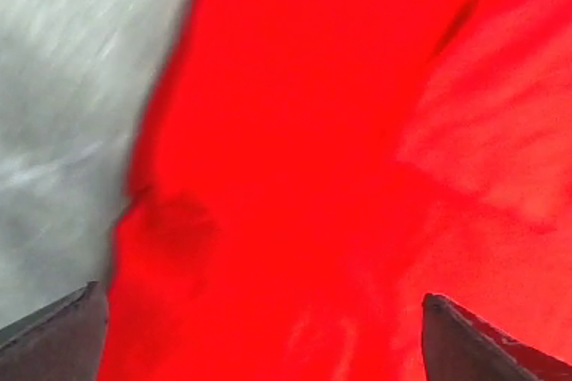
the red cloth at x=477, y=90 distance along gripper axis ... 0.15 m
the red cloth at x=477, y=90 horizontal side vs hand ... Right
